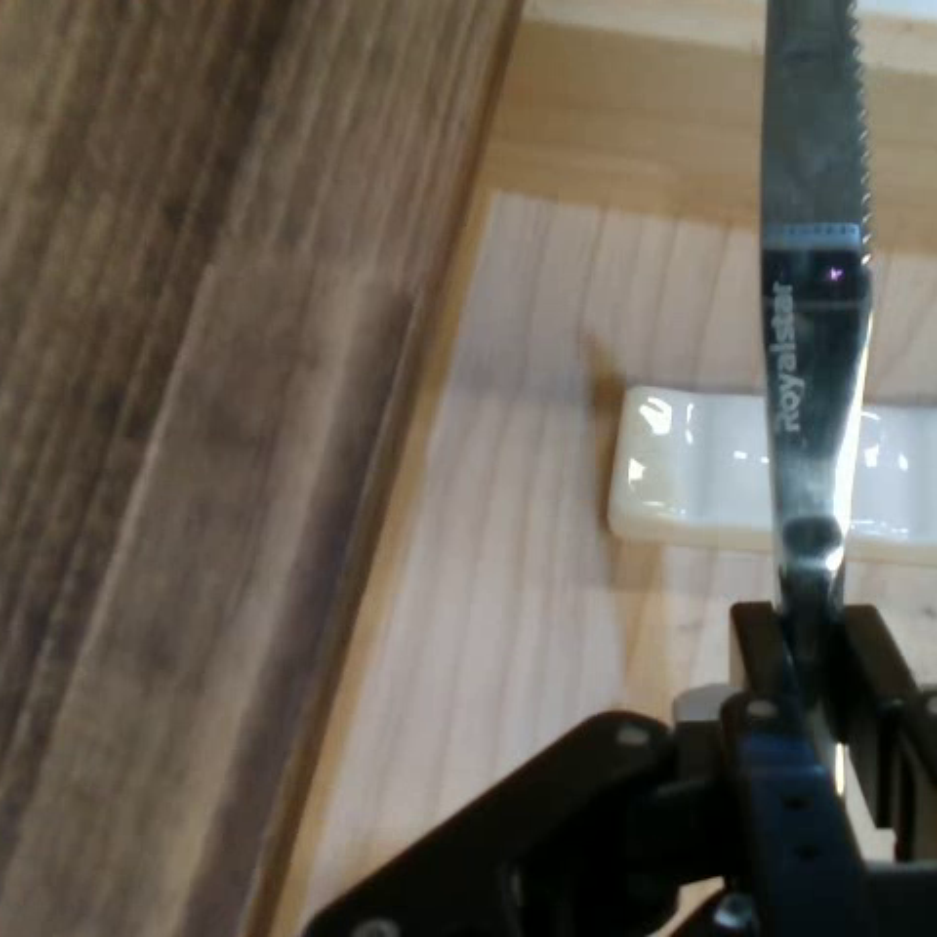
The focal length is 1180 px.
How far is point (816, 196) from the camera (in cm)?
16.2
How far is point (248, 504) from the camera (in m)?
0.248
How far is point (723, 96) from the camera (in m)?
0.331
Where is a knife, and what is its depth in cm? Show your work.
Location: (814, 176)
Edges: (766, 357), (865, 357)
Size in the image = 865 - 766 = 99 px
Physical size ≈ 1.4 cm
Distance from the camera = focal length * physical size / size in the image = 1180 * 1.4 / 99 = 16.7 cm
